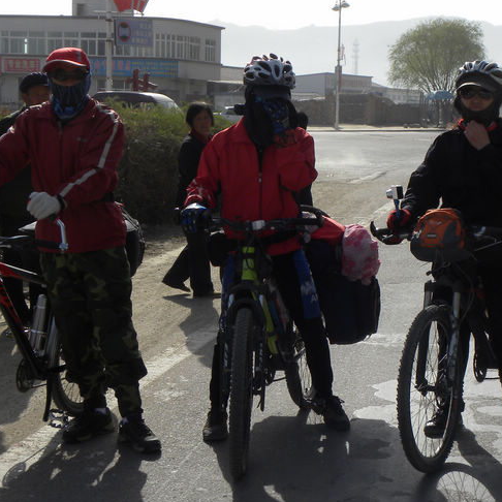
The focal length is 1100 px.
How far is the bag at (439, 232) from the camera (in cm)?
441.0
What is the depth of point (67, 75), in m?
4.476
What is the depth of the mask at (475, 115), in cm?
459.0
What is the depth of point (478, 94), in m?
4.556
